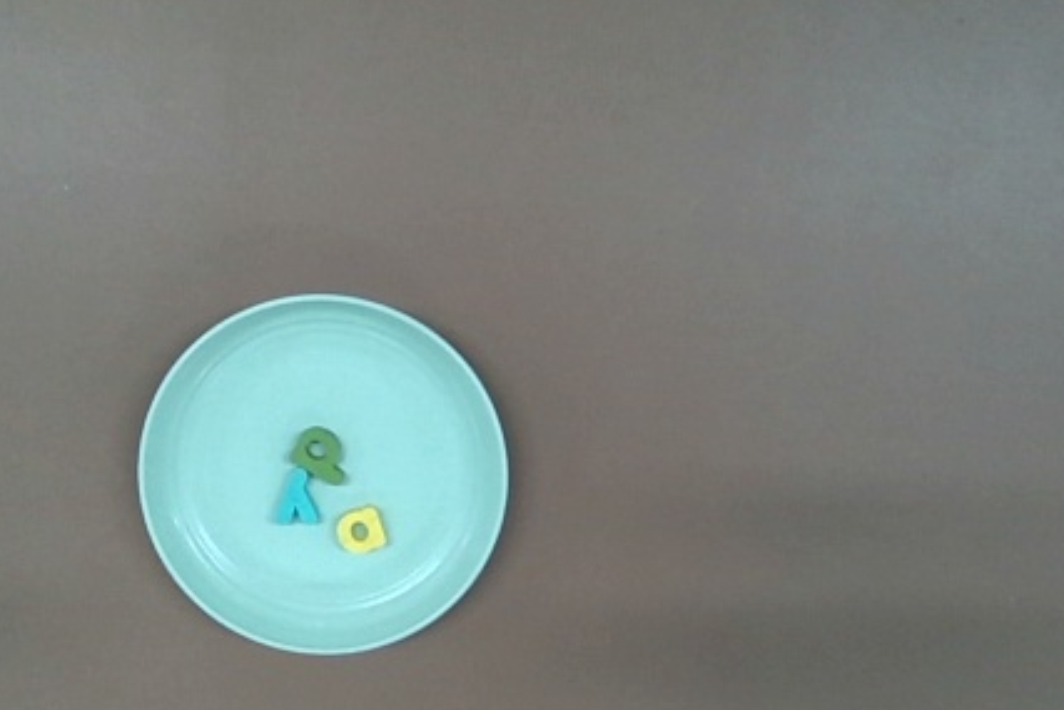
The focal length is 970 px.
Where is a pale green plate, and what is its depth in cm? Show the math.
Location: (352, 367)
Edges: (140, 474), (507, 474)
Apparent span = 507 − 140 = 367 px
Real span ≈ 19.8 cm
Distance from the camera = focal length × real span / apparent span = 970 × 19.8 / 367 = 52.3 cm
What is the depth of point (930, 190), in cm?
50.4
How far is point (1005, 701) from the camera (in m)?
0.558
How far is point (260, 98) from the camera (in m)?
0.505
